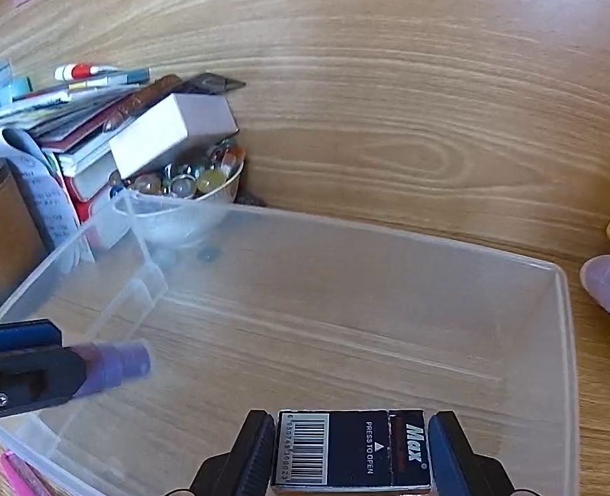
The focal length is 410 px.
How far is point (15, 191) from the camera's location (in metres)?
0.262

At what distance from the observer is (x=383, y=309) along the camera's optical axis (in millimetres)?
220

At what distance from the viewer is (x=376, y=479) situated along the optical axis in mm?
99

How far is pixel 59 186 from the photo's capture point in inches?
11.07

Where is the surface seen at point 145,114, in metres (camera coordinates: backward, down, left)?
(-0.268, -0.099, 0.114)

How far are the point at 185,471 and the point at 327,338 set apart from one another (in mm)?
111

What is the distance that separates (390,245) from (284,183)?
172mm

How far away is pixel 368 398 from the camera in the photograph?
0.661 ft

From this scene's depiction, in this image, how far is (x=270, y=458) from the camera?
0.105 meters

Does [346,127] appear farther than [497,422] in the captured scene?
Yes

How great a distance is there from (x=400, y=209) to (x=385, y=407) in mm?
172

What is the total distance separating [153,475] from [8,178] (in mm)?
241

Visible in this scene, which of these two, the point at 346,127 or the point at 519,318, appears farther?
the point at 346,127

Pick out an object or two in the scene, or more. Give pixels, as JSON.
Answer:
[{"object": "clear bin", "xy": [566, 360]}]

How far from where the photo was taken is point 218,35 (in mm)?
291

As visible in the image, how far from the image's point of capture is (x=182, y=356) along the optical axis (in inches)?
9.24

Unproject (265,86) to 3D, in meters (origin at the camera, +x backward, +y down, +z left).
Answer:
(-0.304, -0.127, 0.033)

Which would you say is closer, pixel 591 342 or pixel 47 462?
pixel 47 462
